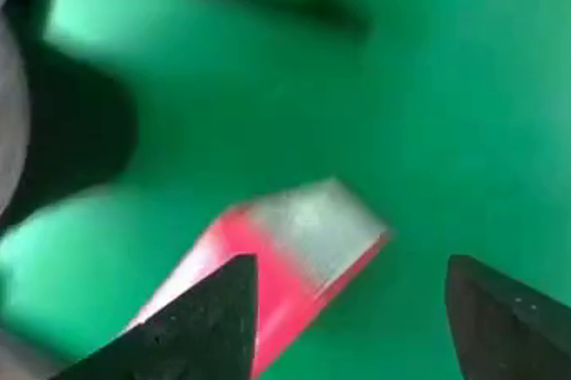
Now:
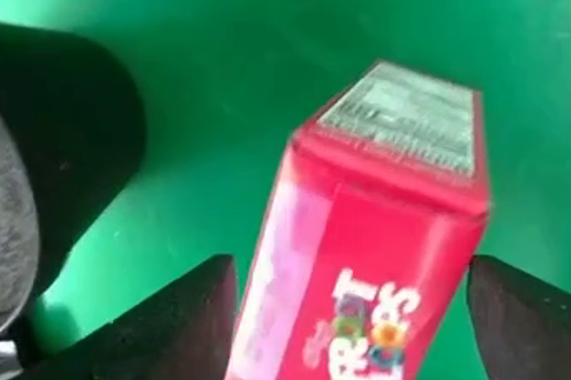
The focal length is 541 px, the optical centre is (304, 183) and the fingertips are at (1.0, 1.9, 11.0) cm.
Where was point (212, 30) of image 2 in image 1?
[208, 102]
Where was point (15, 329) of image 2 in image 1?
out of view
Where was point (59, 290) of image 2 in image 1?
[10, 249]
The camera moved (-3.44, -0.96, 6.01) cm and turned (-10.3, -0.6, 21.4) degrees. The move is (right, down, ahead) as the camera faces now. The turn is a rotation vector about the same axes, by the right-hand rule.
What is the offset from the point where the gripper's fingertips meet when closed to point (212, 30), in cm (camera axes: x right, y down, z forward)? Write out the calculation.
In image 1: (208, 102)
Lens distortion: small
With the camera's turn undone = (208, 102) rotated by (10.3, 0.6, -21.4) degrees = (168, 43)
Disparity in x = 168 - 212 = -44 px
Pixels from centre = 168 - 304 = -136 px
Depth = (focal length * move right - pixels from centre * move ahead) / disparity = (541 * (-3.44) - (-136) * 6.01) / (-44) = (-1861.04 - (-817.36)) / (-44) = -1043.68 / (-44) = 23.7 cm
Right of the camera = (x - centre x) * depth / focal length = (212 - 304) * 23.7 / 541 = -4.0 cm
Down from the camera = (y - centre y) * depth / focal length = (30 - 183) * 23.7 / 541 = -6.7 cm
From the fingertips = (right, down, depth) - fingertips = (-4.0, -6.7, 23.7) - (1.0, 1.9, 11.0) = (-5.0, -8.6, 12.7) cm
Between the fingers? no
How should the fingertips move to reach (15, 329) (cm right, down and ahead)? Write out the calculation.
In image 1: out of view, so can't triangulate
Depth by eye ≈ 28.9 cm
Right of the camera ≈ -15.6 cm
Down from the camera ≈ 7.9 cm
From the fingertips = (right, down, depth) - fingertips = (-15.6, 7.9, 28.9) - (1.0, 1.9, 11.0) = (-16.6, 6.0, 17.9) cm
Between the fingers? no
